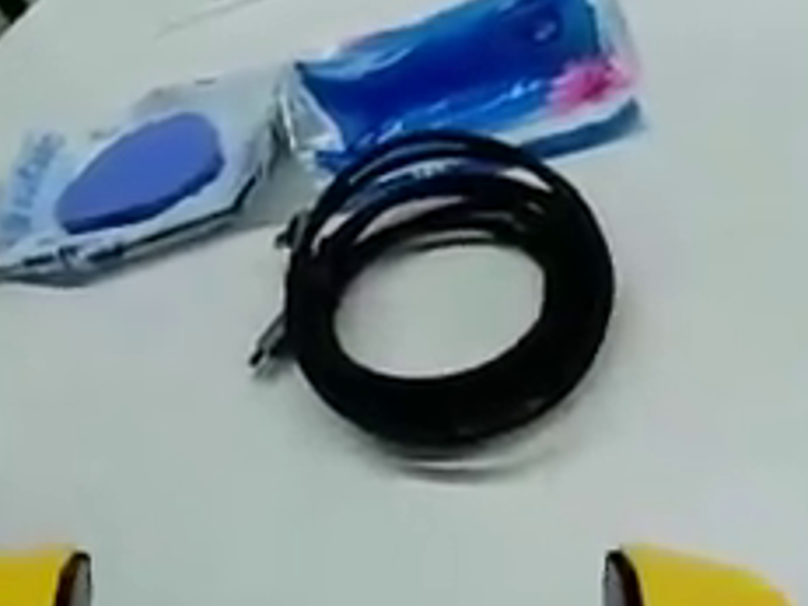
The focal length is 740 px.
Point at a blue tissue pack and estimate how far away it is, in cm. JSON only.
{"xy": [522, 64], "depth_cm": 28.0}
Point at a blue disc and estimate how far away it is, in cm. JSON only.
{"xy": [166, 159], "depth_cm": 36.8}
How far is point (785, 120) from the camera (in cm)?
20.8
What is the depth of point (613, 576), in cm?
9.0
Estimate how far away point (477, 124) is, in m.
0.278
